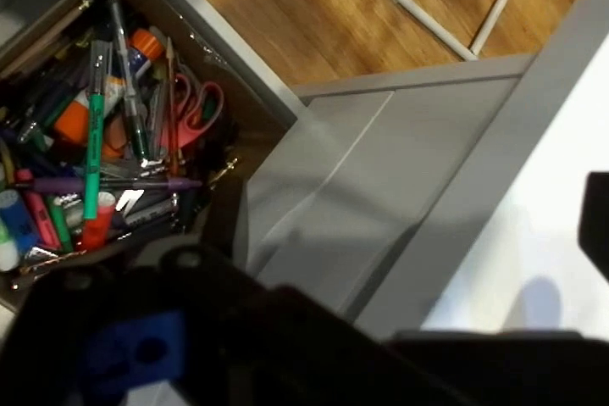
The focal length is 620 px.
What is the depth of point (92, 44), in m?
0.457
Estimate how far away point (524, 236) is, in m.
0.240
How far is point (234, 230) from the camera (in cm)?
12.8
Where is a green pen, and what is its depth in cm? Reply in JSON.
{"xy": [99, 47], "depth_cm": 46.2}
